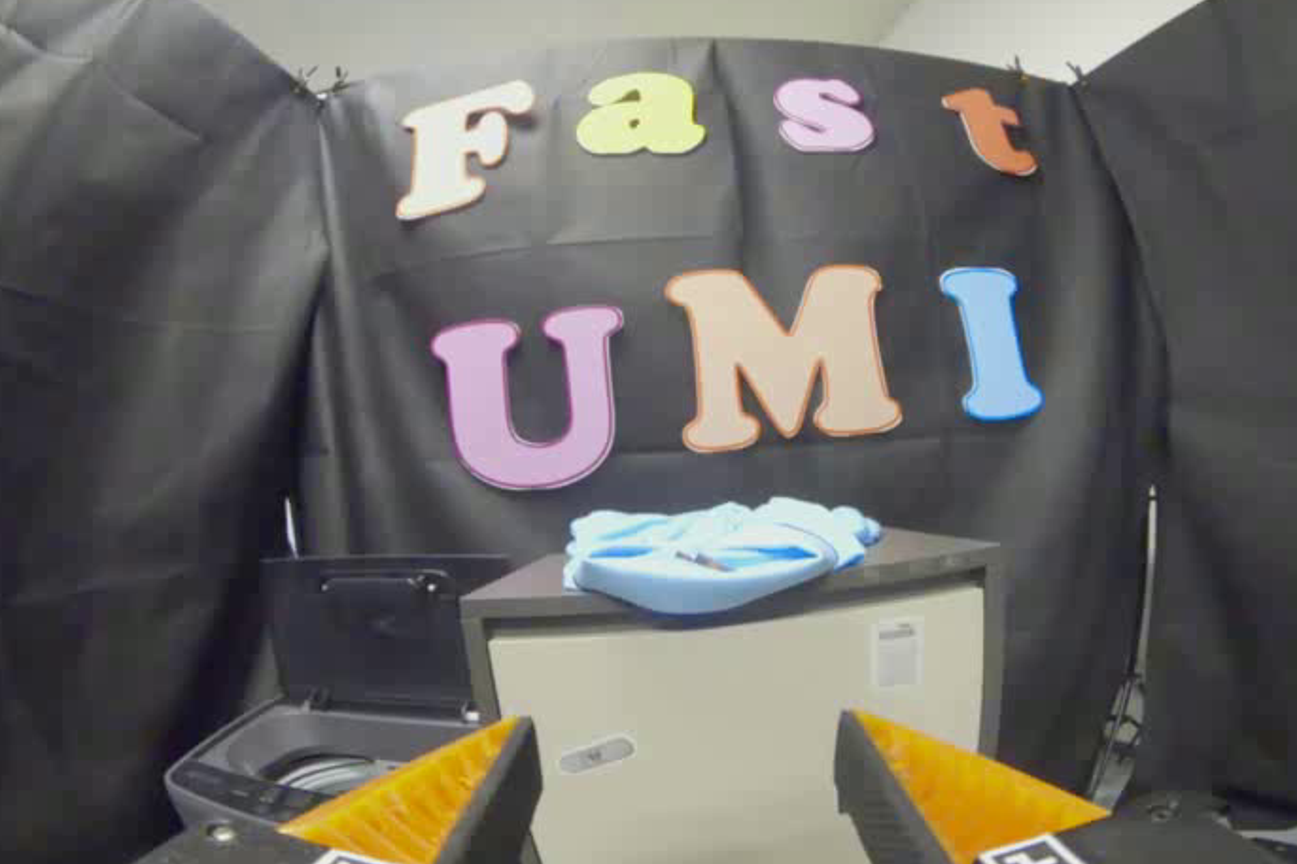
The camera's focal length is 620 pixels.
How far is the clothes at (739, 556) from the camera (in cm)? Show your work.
Physical span ≈ 20.2 cm
Edge pixels: (565, 570), (872, 547)
Apparent span = √((872 - 565)² + (570 - 547)²) = 308 px
Depth = focal length · physical span / apparent span = 620 · 20.2 / 308 = 40.7 cm
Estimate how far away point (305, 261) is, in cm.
85.5
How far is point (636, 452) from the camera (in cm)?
90.7
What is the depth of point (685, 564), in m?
0.37
